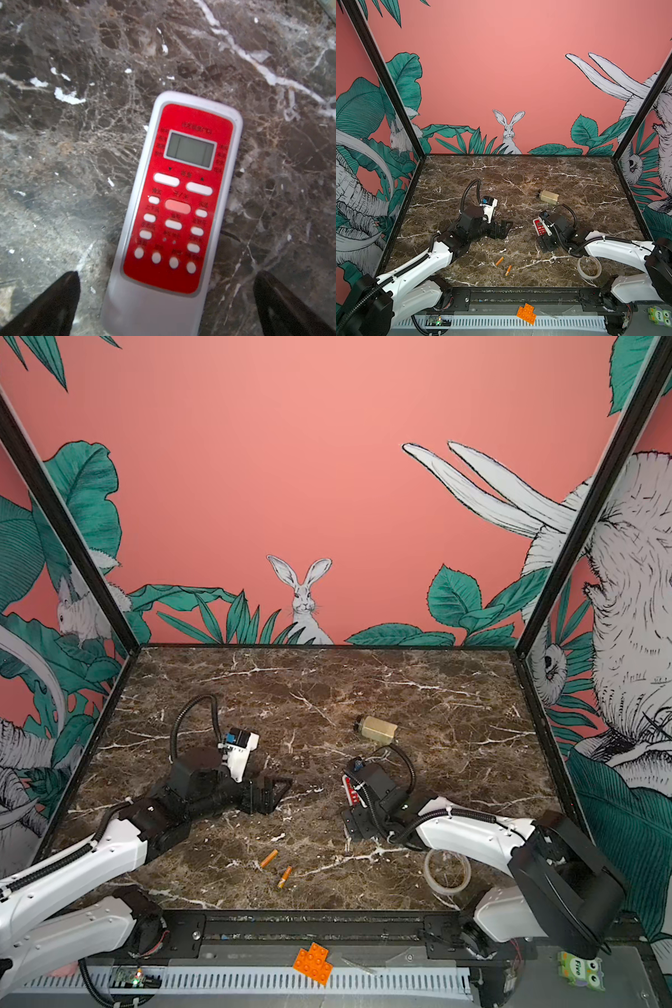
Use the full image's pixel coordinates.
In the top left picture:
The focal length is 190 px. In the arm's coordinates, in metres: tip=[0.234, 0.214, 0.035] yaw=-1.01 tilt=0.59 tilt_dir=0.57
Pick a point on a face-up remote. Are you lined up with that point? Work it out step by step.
Face-up remote: pixel (178, 189)
Where the gripper would land: (163, 275)
Offset right in the image ≈ 0.008 m
Offset up in the image ≈ 0.043 m
Image right, in the arm's axes = (cos(yaw), sin(yaw)) = (cos(-1.01), sin(-1.01)) = (0.532, -0.847)
Image up, in the arm's axes = (-sin(yaw), cos(yaw)) = (0.847, 0.532)
Move = offset right × image right + offset up × image up = 0.008 × (0.532, -0.847) + 0.043 × (0.847, 0.532) = (0.041, 0.016) m
Goal = tip + move = (0.234, 0.214) + (0.041, 0.016) = (0.275, 0.230) m
Distance to move = √(0.041² + 0.016²) = 0.044 m
Lined up (within 0.02 m)? 0.044 ≥ 0.02, so no
